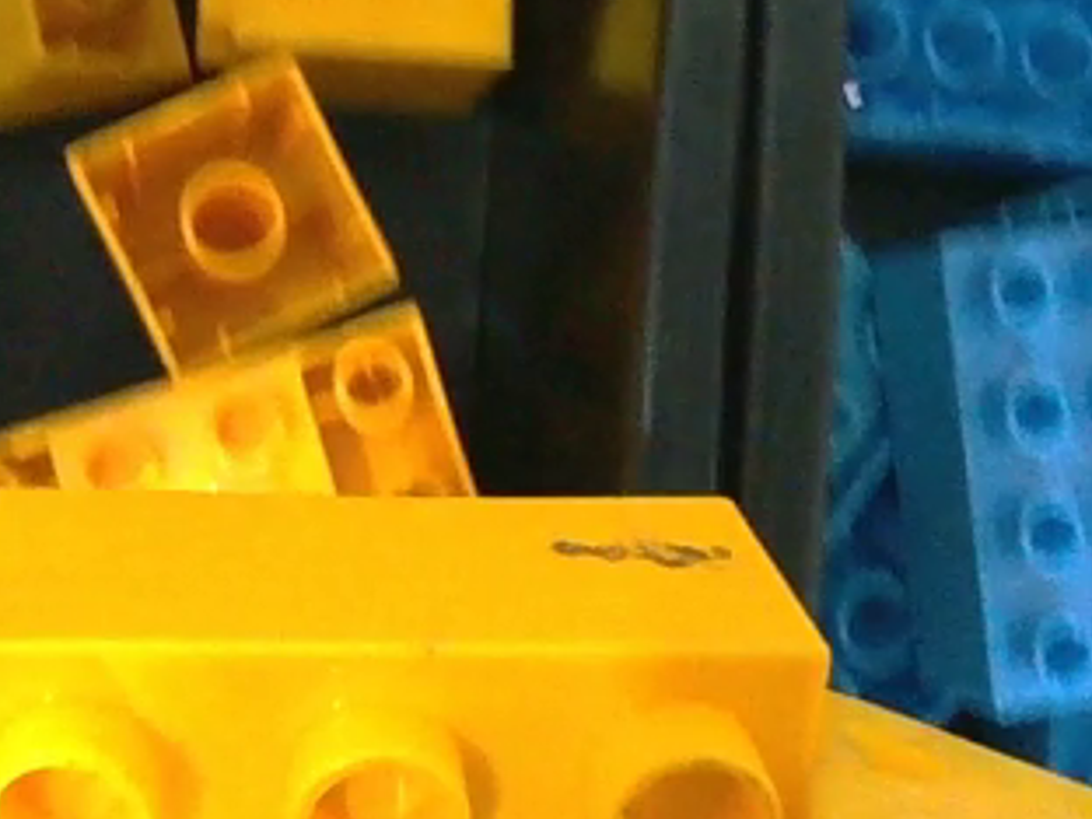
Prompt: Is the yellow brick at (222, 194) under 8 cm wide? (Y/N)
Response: Y

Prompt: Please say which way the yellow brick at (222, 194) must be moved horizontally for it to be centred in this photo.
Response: right

